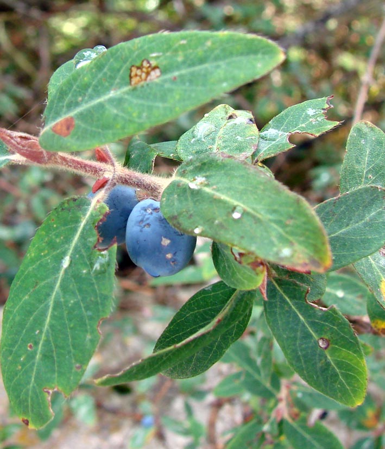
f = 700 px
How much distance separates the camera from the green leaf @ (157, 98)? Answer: 98 mm.
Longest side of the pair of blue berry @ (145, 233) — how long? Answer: 20 mm.
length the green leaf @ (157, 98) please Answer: 35 mm.
